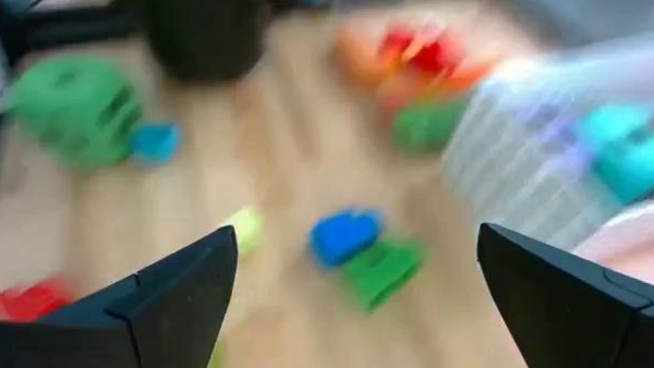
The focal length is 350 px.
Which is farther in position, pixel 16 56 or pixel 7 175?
pixel 16 56

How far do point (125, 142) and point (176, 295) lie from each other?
1.117ft

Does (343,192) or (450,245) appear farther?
(343,192)

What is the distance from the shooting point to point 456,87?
39.9 cm

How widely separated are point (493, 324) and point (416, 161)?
17.7 centimetres

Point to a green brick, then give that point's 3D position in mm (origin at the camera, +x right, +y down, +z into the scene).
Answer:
(380, 272), at (42, 69, 276)

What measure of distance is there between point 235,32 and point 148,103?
135mm

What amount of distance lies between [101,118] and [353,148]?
24.7 centimetres

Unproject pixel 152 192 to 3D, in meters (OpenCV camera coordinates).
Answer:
(-0.170, 0.008, 0.348)

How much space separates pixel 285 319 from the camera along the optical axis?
0.28 metres

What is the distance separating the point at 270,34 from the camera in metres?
0.52

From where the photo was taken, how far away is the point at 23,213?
0.33 m

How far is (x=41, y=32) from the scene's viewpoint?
466 mm

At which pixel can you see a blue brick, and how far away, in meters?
(343, 236), 0.295 meters

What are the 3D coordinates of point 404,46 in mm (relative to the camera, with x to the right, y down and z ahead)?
(98, -173, 444)

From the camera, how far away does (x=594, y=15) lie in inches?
23.45

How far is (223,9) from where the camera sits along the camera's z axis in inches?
14.09

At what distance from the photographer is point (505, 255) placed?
3.62 inches
